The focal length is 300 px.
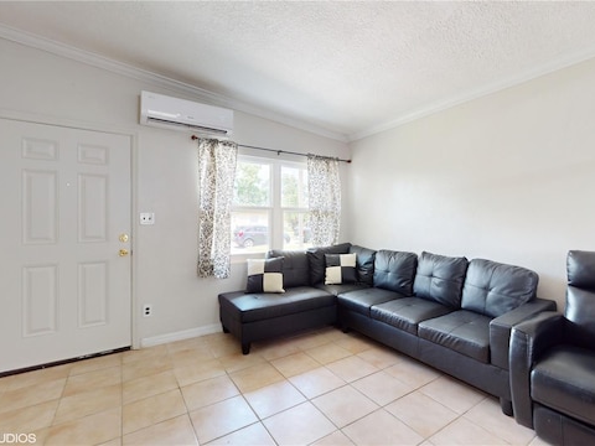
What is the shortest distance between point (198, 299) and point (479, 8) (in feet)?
11.4

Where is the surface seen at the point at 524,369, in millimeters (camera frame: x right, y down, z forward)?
(1332, 857, 1567)

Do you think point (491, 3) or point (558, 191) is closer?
point (491, 3)

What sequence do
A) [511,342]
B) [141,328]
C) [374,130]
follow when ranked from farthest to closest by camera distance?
[374,130], [141,328], [511,342]

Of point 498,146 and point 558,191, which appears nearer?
point 558,191

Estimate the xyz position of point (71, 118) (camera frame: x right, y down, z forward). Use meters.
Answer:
(-1.88, -0.89, 2.77)

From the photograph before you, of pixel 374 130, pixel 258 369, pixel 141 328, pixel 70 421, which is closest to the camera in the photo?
pixel 70 421

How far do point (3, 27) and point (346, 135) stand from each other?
3.57m

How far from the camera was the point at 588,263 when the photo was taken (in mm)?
1815

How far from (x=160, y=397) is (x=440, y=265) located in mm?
2628

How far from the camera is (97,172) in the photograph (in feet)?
9.43

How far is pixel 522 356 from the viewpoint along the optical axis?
1583 mm

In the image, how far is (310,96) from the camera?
323 cm

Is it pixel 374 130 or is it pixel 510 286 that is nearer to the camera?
pixel 510 286

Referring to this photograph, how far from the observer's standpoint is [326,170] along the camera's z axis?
4.25m

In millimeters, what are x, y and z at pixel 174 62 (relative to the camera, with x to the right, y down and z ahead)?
(-1065, -1431, 2792)

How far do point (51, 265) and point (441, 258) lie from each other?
11.6ft

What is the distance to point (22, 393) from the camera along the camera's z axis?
2346 millimetres

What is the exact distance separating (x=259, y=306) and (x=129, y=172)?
1.76 m

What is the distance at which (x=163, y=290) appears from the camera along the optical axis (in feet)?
10.4

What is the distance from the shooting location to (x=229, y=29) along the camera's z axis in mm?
2211

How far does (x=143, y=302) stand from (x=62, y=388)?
842 mm

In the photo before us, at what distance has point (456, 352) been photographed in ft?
6.72
